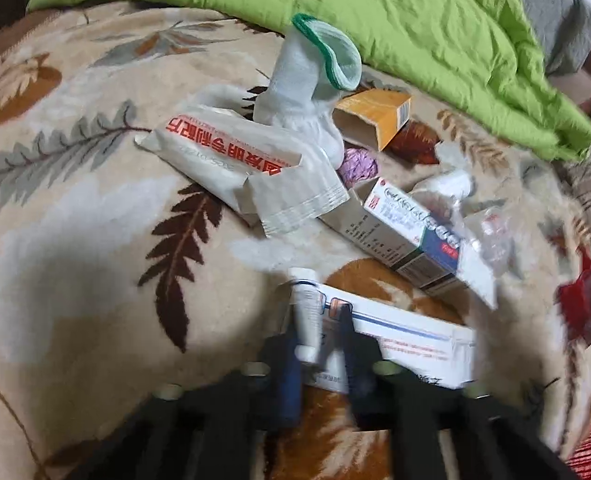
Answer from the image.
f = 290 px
Between the point at (446, 394) and the point at (398, 60), the nearer to the camera turns out to be the point at (446, 394).
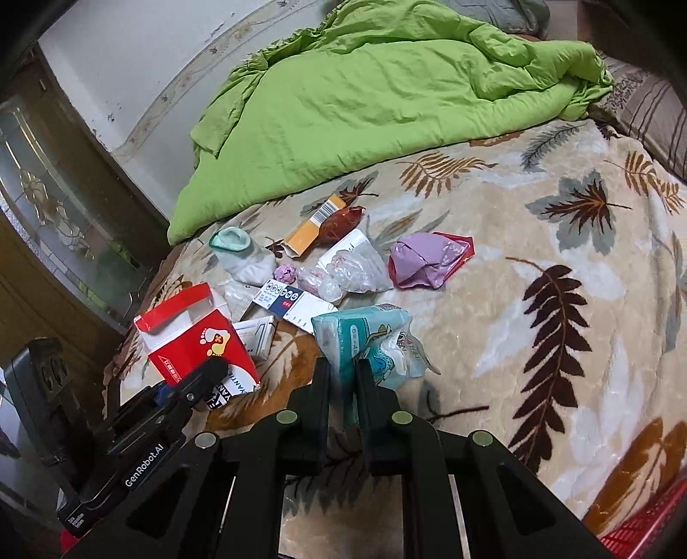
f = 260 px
Between the point at (392, 323) and the point at (506, 306), the nearer to the camera turns out to be the point at (392, 323).
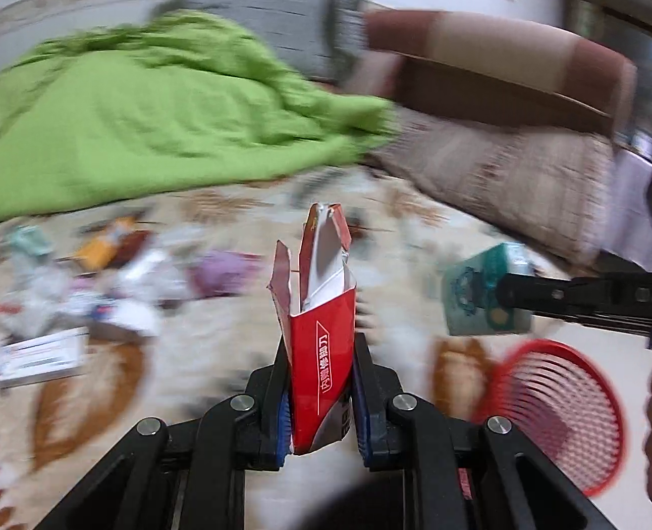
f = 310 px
Between the point at (299, 204) and the point at (155, 434), the nearer to the camera turns out to be the point at (155, 434).
